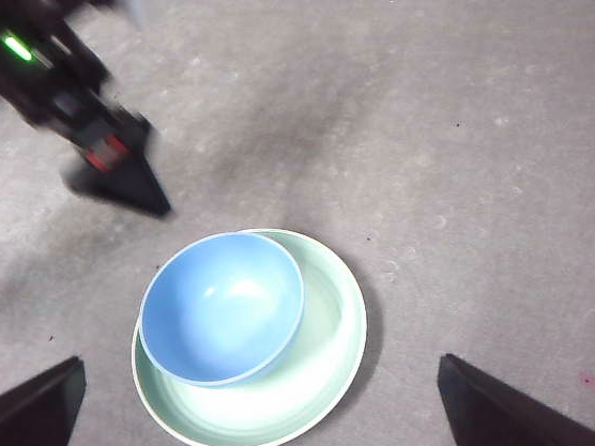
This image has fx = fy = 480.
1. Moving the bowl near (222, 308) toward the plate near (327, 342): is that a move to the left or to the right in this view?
Right.
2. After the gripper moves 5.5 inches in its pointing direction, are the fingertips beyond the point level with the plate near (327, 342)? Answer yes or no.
No.
